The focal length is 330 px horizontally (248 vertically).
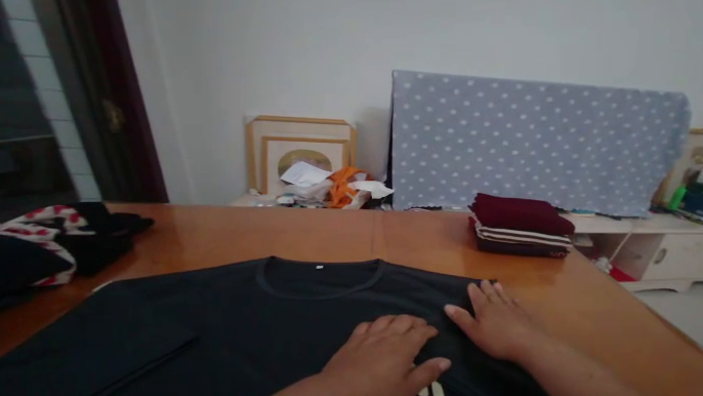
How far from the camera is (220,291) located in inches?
21.43

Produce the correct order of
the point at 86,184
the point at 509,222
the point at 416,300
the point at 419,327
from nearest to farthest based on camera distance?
the point at 419,327 → the point at 416,300 → the point at 509,222 → the point at 86,184

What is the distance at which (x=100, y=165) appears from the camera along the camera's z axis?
4.906ft

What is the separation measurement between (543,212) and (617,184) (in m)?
1.154

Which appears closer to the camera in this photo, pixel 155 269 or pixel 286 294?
pixel 286 294

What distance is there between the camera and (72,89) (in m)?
1.309

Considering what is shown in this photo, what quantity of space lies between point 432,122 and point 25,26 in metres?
1.378

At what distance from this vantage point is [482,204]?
668 mm

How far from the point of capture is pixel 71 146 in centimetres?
151.6

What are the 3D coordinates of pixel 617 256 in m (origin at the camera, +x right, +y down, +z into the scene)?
(1.353, 0.398, 1.454)

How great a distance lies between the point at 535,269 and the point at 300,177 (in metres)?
1.177

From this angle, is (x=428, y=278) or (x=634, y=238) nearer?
(x=428, y=278)

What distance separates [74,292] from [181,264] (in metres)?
0.134

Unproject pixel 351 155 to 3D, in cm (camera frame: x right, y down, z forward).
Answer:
(1.5, -26.9, 158.8)

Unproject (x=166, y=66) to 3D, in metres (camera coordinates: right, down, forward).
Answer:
(-0.723, -0.707, 1.470)

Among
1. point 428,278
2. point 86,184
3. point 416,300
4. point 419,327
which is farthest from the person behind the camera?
point 86,184

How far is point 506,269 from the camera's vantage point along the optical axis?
0.584 metres

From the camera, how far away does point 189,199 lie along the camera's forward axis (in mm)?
1838

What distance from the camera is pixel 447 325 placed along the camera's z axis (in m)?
0.429

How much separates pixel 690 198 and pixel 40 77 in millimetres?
2975

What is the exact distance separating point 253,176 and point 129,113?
0.560m

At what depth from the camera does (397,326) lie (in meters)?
0.390

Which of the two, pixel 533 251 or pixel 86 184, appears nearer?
pixel 533 251
